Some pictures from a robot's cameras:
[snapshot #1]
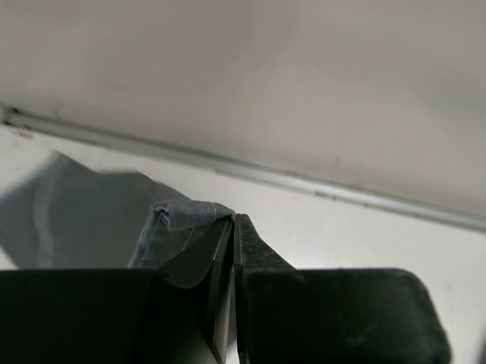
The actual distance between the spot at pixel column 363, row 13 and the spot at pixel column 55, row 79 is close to 0.443m.
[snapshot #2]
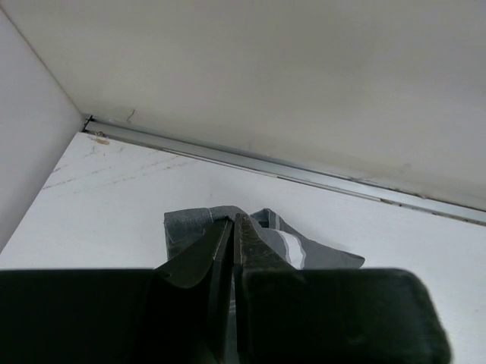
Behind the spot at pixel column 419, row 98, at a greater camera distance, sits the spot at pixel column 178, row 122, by 0.173m.
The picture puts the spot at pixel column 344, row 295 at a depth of 0.032m.
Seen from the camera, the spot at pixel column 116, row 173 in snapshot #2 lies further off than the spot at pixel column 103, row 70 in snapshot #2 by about 0.070m.
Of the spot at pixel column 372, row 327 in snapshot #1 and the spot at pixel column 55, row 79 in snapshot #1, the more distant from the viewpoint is the spot at pixel column 55, row 79 in snapshot #1.
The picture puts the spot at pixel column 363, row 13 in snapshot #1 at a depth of 0.292m.
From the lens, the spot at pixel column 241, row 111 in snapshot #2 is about 0.473m away.
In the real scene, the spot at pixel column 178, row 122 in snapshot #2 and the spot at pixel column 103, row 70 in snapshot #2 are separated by 0.143m, point to point.
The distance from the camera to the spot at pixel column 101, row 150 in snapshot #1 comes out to 0.532m.
